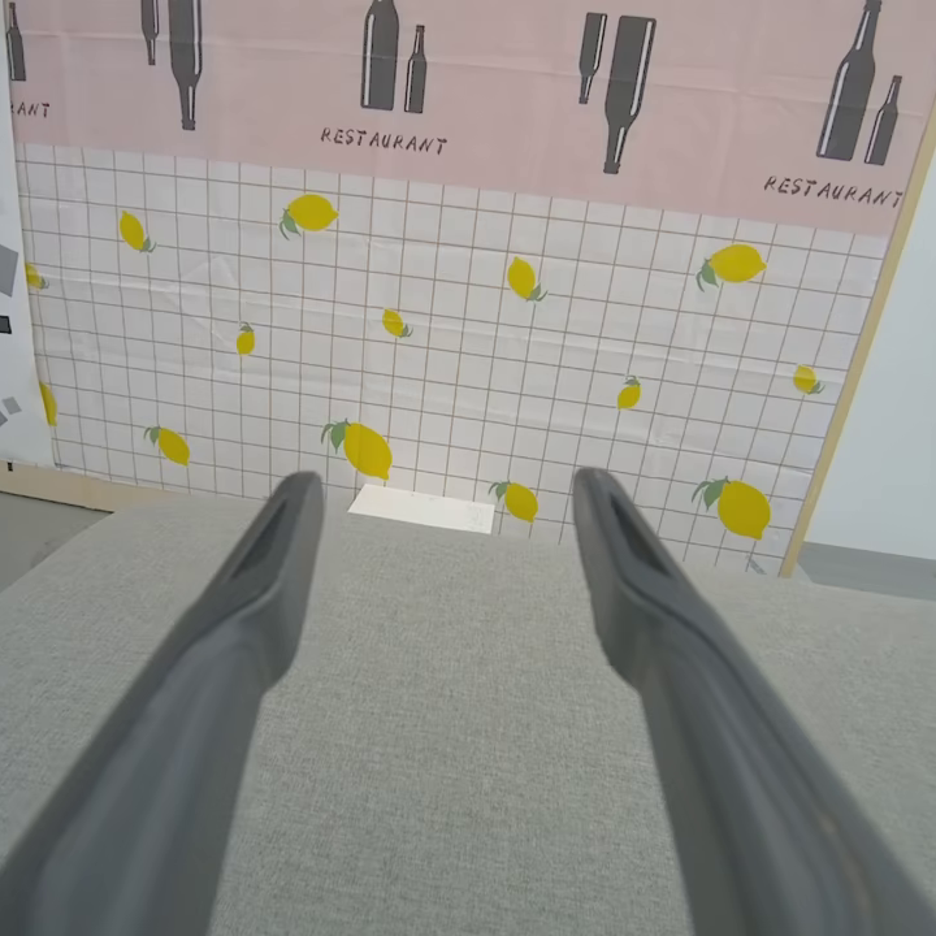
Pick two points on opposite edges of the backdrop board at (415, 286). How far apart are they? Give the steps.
Actual span: about 126.6 cm
Edges: (31, 286), (882, 286)
Span in pixels = 882 - 31 = 851 px
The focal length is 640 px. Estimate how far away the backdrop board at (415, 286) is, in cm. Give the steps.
Depth = focal length * actual span / span in pixels = 640 * 126.6 / 851 = 95.2 cm
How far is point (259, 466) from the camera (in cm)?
107.7
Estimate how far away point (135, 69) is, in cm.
88.3
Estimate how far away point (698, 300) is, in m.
0.878
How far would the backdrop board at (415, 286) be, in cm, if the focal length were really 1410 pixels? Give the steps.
Depth = focal length * actual span / span in pixels = 1410 * 126.6 / 851 = 209.8 cm
